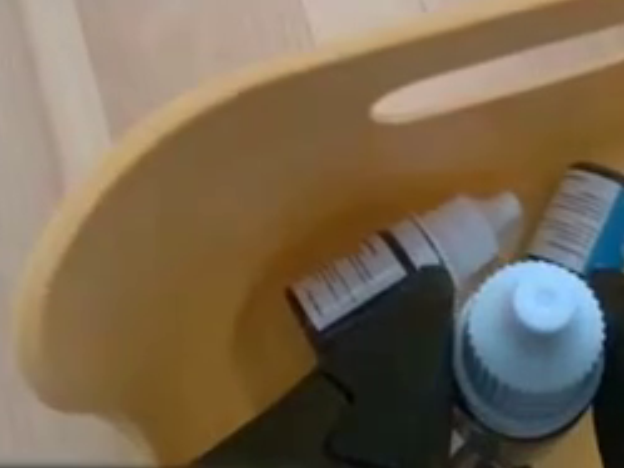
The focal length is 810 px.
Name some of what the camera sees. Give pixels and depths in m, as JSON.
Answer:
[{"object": "white cap", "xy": [527, 341], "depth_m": 0.081}]

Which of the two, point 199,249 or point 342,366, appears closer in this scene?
point 342,366

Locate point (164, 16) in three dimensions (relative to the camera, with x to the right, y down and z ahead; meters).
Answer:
(-0.031, -0.048, 0.181)

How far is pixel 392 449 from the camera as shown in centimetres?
6.5

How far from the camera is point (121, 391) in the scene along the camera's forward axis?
11.9 centimetres

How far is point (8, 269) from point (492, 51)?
11.5 centimetres

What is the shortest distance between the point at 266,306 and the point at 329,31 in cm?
6.3

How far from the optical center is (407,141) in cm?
13.2

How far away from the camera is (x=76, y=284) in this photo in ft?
0.332

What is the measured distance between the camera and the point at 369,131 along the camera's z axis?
4.82 inches

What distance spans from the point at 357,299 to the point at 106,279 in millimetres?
55

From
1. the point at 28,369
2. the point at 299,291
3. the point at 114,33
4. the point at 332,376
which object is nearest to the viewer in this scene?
the point at 332,376

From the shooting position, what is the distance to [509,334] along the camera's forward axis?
8.1 centimetres

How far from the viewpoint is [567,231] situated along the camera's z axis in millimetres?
152

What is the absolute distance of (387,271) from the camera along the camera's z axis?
0.151 metres

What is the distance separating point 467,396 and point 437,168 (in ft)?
0.218

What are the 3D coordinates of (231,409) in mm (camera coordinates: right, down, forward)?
(-14, 31, 153)

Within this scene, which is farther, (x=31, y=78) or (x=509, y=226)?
(x=31, y=78)
